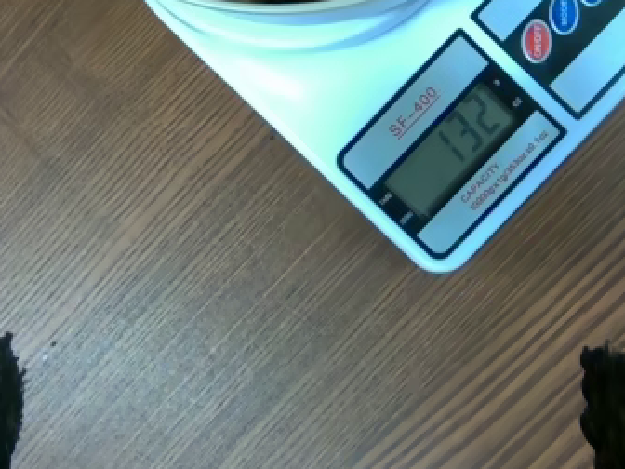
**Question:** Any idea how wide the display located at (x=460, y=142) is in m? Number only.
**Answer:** 0.022

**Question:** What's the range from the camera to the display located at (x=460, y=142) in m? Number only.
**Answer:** 0.223

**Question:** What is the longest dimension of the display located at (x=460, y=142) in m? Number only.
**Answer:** 0.051

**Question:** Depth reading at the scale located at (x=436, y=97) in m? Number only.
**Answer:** 0.222

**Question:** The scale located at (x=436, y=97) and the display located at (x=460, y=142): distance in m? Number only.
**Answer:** 0.019

